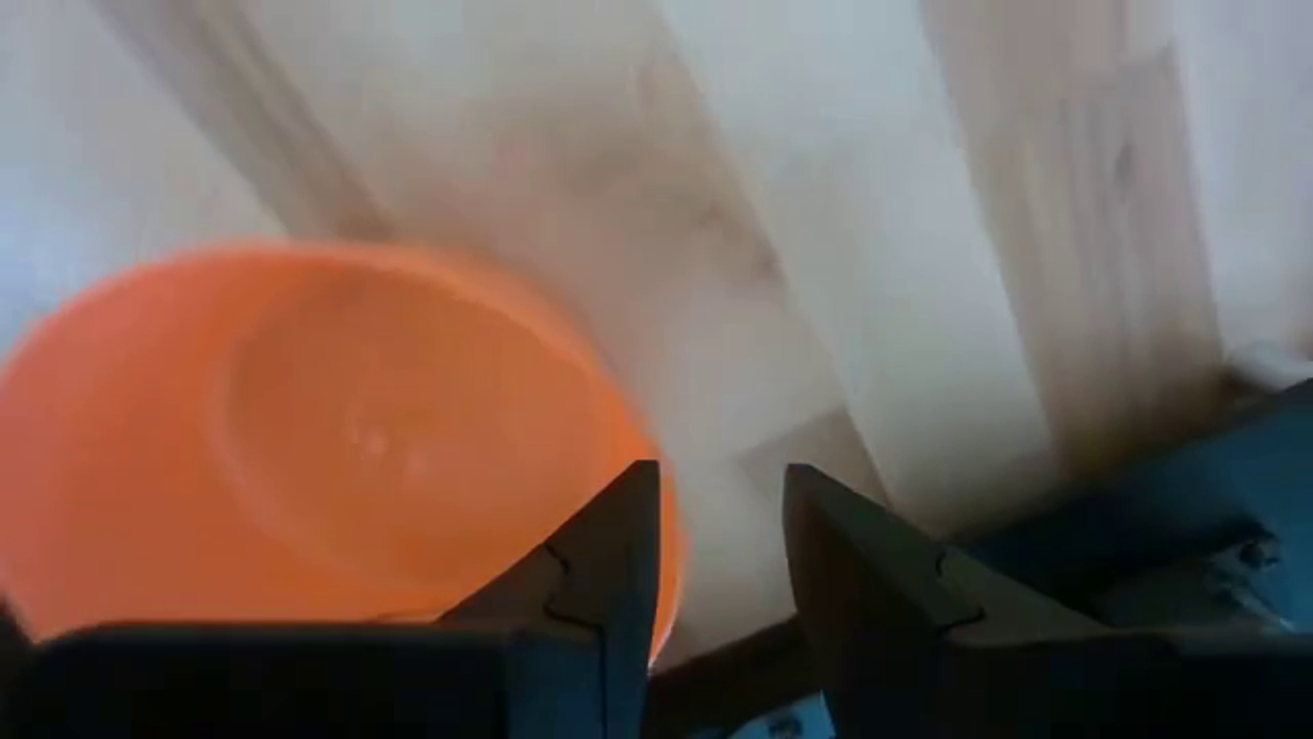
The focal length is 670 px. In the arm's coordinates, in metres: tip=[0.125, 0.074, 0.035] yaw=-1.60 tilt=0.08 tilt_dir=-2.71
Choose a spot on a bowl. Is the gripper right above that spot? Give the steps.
Bowl: at (308, 444)
Where the gripper would land: (700, 351)
Gap right in the image ≈ -0.095 m
Gap up in the image ≈ -0.020 m
Image right, in the arm's axes = (cos(yaw), sin(yaw)) = (cos(-1.60), sin(-1.60)) = (-0.029, -1.000)
Image up, in the arm's axes = (-sin(yaw), cos(yaw)) = (1.000, -0.029)
Move = gap right × image right + gap up × image up = -0.095 × (-0.029, -1.000) + (-0.020) × (1.000, -0.029) = (-0.017, 0.096) m
Goal = tip + move = (0.125, 0.074) + (-0.017, 0.096) = (0.108, 0.170) m
Distance to move = √((-0.017)² + 0.096²) = 0.097 m
Lined up (within 0.02 m)? 0.097 ≥ 0.02, so no
